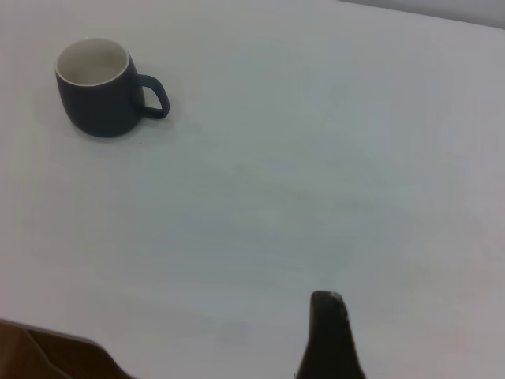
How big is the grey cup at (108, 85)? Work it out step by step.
Real span ~ 11.4 cm
Edge pixels: (90, 39), (127, 132)
Span in pixels = sqrt((127 - 90)**2 + (132 - 39)**2) = 100 px
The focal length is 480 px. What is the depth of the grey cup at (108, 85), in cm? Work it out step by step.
Depth = focal length * real span / span in pixels = 480 * 11.4 / 100 = 54.7 cm
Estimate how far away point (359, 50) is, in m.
0.680
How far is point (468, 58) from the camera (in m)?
0.674
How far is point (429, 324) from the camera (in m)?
0.474
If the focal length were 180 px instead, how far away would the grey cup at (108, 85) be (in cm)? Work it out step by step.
Depth = focal length * real span / span in pixels = 180 * 11.4 / 100 = 20.5 cm
